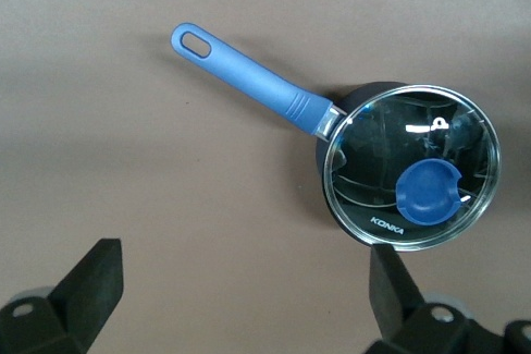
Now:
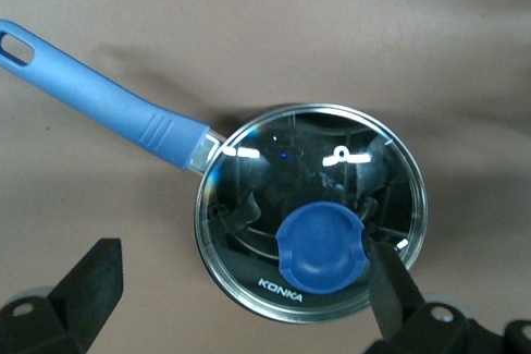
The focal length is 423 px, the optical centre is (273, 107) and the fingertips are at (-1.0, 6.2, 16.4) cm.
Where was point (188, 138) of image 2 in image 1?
[318, 111]
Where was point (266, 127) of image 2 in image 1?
[380, 103]
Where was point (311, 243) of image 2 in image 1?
[420, 189]
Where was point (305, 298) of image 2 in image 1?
[407, 231]
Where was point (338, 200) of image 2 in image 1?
[440, 157]
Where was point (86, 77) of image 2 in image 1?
[248, 66]
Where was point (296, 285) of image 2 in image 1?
[409, 219]
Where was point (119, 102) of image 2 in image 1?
[272, 85]
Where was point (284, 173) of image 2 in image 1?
[395, 138]
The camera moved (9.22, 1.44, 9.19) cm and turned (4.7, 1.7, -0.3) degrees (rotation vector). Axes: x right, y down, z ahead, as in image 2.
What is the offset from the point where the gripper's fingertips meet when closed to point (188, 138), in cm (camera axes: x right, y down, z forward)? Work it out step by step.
Match in image 1: (318, 111)
Lens distortion: small
Corrected for the turn = (318, 111) rotated by (-4.7, -1.7, 0.3) degrees = (305, 146)
Shift in x = 305 - 188 = 117 px
Pixels from centre = 305 - 273 = 32 px
Depth = (focal length × move right - pixels from centre × move ahead) / shift = (423 × 9.22 - 32 × 9.19) / 117 = (3900.06 - 294.08) / 117 = 3605.98 / 117 = 30.8 cm
Right of the camera = (x - centre x) × depth / focal length = (188 - 273) × 30.8 / 423 = -6.2 cm
Down from the camera = (y - centre y) × depth / focal length = (138 - 107) × 30.8 / 423 = 2.3 cm
From the fingertips = (right, down, depth) - fingertips = (-6.2, 2.3, 30.8) - (-1.0, 6.2, 16.4) = (-5.2, -3.9, 14.4) cm
Between the fingers? no
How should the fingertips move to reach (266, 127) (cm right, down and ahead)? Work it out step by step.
Match in image 1: (380, 103)
Lens distortion: small
Corrected for the turn = (380, 103) rotated by (-4.7, -1.7, 0.3) degrees = (367, 138)
Shift in x = 367 - 266 = 101 px
Pixels from centre = 367 - 273 = 94 px
Depth = (focal length × move right - pixels from centre × move ahead) / shift = (423 × 9.22 - 94 × 9.19) / 101 = (3900.06 - 863.86) / 101 = 3036.2 / 101 = 30.1 cm
Right of the camera = (x - centre x) × depth / focal length = (266 - 273) × 30.1 / 423 = -0.5 cm
Down from the camera = (y - centre y) × depth / focal length = (127 - 107) × 30.1 / 423 = 1.4 cm
From the fingertips = (right, down, depth) - fingertips = (-0.5, 1.4, 30.1) - (-1.0, 6.2, 16.4) = (0.5, -4.8, 13.7) cm
Between the fingers? no
